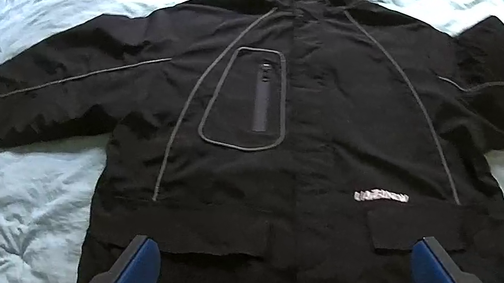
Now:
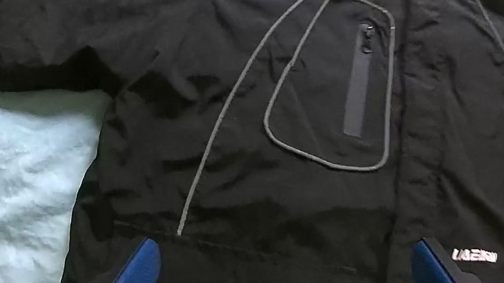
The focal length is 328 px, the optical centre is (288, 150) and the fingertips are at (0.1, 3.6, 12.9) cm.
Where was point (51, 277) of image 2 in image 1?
[77, 247]
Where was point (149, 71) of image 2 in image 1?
[131, 111]
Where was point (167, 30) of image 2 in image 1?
[139, 91]
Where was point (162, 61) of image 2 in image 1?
[138, 106]
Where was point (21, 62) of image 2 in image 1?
[57, 120]
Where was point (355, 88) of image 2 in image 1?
[259, 103]
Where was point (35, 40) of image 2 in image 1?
[64, 108]
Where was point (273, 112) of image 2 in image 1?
[205, 125]
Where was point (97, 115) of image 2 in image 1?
[105, 145]
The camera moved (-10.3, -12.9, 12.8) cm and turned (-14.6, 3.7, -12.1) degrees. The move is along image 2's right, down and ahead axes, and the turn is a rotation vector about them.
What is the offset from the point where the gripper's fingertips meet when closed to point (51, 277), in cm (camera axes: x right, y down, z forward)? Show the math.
In image 1: (77, 247)
Lens distortion: too large to triangulate
Depth ≈ 20.3 cm
Right of the camera ≈ -19.7 cm
Down from the camera ≈ 10.6 cm
Offset = (right, down, depth) - fingertips = (-19.7, 10.6, 20.3) - (0.1, 3.6, 12.9) = (-19.8, 7.0, 7.4) cm
Would closing now pinch that exact spot? no
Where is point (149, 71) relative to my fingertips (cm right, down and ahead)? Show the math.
In image 1: (131, 111)
Lens distortion: noticeable, but triangulation still works here
With the camera's turn undone = (131, 111) rotated by (14.6, -3.7, 12.1) degrees = (113, -20)
Shift in y = -20 - 71 = -91 px
Pixels from centre = -20 - 150 = -170 px
Depth = (focal length × move down - pixels from centre × move ahead) / shift = (328 × (-12.9) - (-170) × 12.8) / (-91) = (-4231.2 - (-2176)) / (-91) = -2055.2 / (-91) = 22.6 cm
Right of the camera ≈ -10.4 cm
Down from the camera ≈ -6.0 cm
Offset = (right, down, depth) - fingertips = (-10.4, -6.0, 22.6) - (0.1, 3.6, 12.9) = (-10.5, -9.6, 9.7) cm
Would closing now pinch that exact spot? no
